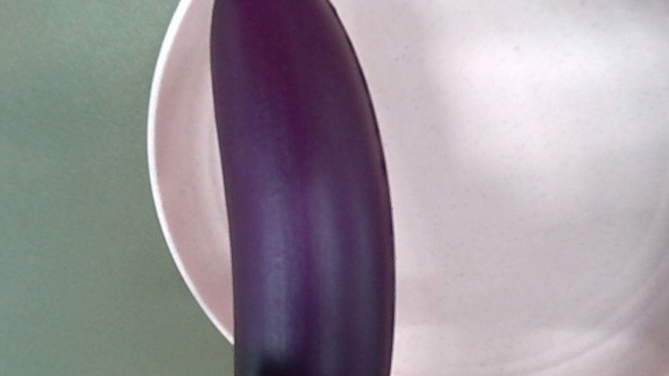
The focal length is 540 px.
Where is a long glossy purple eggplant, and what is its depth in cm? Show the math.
Location: (305, 178)
Opposite edges: (232, 262), (393, 255)
Size in the image = √((393 - 232)² + (262 - 255)²) = 161 px
True size ≈ 3.6 cm
Distance = focal length × true size / size in the image = 540 × 3.6 / 161 = 12.1 cm
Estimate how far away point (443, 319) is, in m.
0.204
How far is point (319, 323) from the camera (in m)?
0.115
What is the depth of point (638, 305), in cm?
18.2
